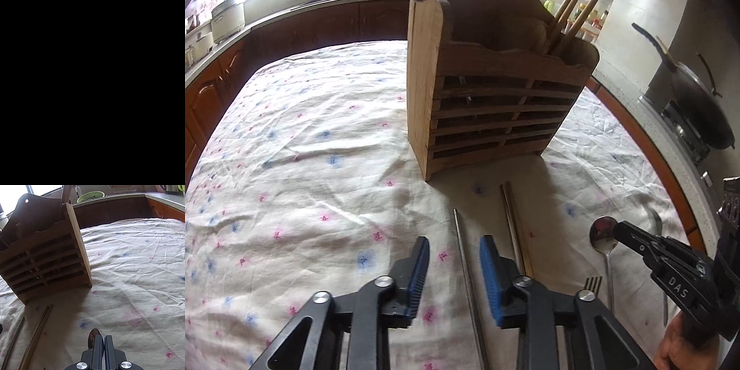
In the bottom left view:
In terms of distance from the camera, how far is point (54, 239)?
6.91 inches

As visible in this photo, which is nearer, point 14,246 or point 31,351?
point 31,351

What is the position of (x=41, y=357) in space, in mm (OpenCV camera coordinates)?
(-68, 98, 143)

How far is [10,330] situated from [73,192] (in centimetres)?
179.0

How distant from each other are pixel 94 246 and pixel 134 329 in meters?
0.250

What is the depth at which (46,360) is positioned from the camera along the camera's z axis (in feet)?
0.453

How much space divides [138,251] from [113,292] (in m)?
0.131

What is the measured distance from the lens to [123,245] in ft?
1.032

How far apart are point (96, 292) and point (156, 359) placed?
0.132 meters

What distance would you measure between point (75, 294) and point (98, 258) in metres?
0.111

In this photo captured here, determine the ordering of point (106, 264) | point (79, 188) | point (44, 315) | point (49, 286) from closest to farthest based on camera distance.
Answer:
point (44, 315)
point (49, 286)
point (106, 264)
point (79, 188)

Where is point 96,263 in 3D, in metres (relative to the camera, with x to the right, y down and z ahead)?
(0.007, -0.029, 0.279)

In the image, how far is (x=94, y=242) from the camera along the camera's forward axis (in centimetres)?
36.7

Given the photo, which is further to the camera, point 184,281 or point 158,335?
point 184,281

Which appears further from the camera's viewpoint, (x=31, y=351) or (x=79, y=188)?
(x=79, y=188)

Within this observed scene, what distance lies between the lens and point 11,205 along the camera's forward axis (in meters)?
1.809

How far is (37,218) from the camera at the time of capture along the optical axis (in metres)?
0.206

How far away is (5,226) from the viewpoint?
0.207m

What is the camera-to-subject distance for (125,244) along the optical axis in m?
0.317

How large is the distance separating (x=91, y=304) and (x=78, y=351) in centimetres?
7.2

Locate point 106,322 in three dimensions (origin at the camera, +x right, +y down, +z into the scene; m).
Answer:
(0.017, 0.056, 0.163)

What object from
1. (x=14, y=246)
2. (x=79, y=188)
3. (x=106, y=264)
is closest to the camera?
(x=14, y=246)

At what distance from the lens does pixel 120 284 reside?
0.689 ft
